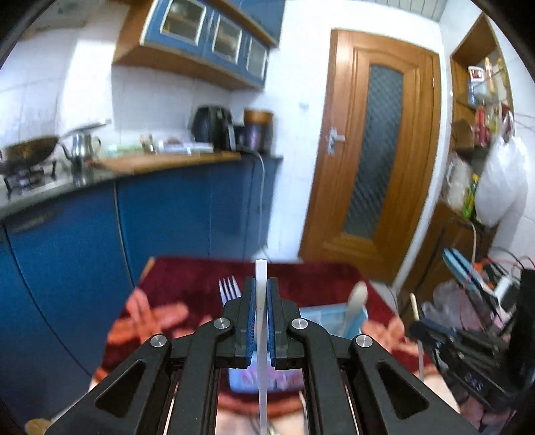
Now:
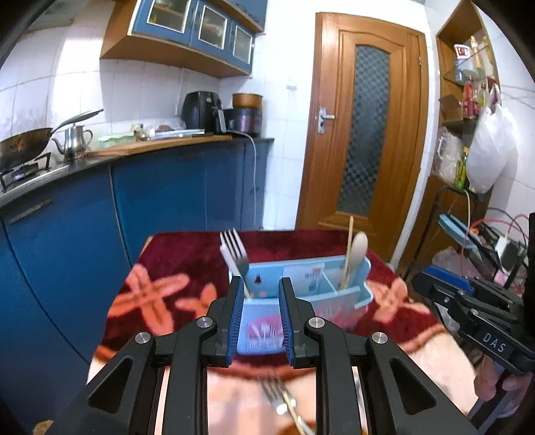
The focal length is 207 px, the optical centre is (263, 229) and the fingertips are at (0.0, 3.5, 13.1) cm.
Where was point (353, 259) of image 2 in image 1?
[351, 310]
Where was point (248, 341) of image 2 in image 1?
[241, 381]
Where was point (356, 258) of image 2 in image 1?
[354, 310]
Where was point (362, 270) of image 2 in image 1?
[358, 320]
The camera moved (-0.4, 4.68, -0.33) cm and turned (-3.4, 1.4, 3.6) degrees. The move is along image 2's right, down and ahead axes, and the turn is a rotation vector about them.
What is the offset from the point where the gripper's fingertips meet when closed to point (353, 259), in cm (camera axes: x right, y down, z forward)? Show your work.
Match in image 1: (351, 310)
Lens distortion: too large to triangulate
Depth by eye ≈ 27.0 cm
Right of the camera ≈ 12.7 cm
Down from the camera ≈ 4.2 cm
Offset = (right, down, depth) − fingertips = (12.7, 4.2, 27.0) − (0.0, 3.5, 13.1) = (12.7, 0.7, 13.9) cm
Between the fingers? no
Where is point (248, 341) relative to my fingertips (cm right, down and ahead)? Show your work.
Match in image 1: (241, 381)
Lens distortion: too large to triangulate
Depth by eye ≈ 22.4 cm
Right of the camera ≈ -1.7 cm
Down from the camera ≈ 13.6 cm
Offset = (right, down, depth) − fingertips = (-1.7, 13.6, 22.4) − (0.0, 3.5, 13.1) = (-1.7, 10.1, 9.3) cm
Between the fingers? no
